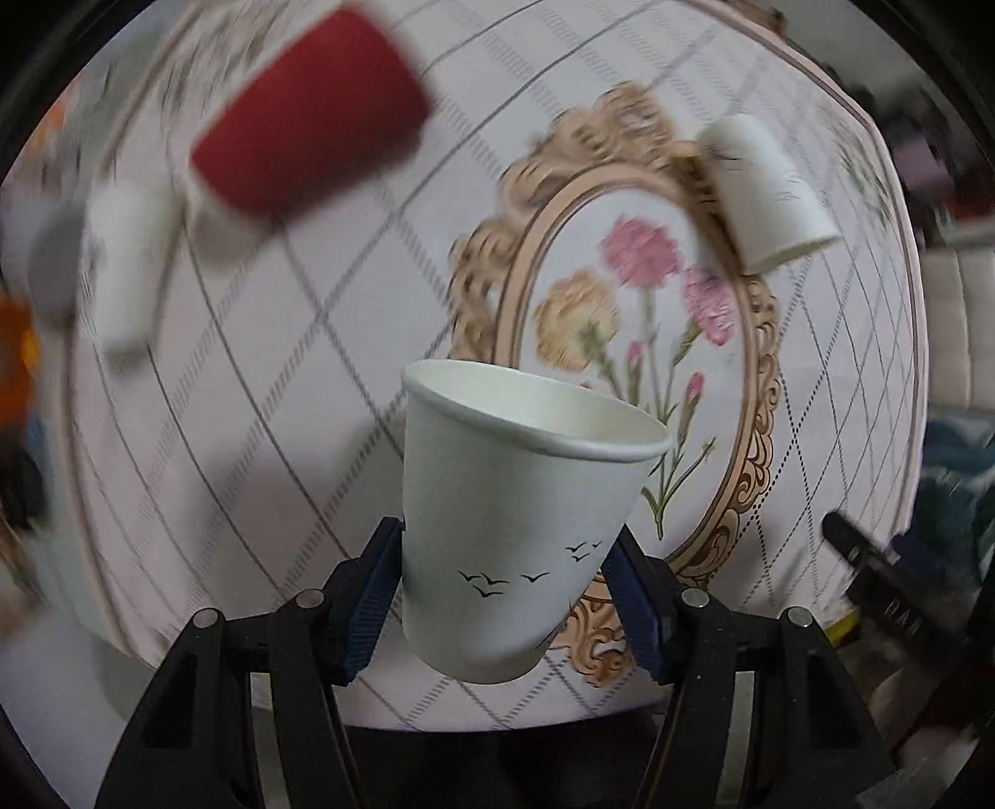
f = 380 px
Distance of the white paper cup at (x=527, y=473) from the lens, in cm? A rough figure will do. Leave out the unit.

7

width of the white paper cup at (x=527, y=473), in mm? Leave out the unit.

54

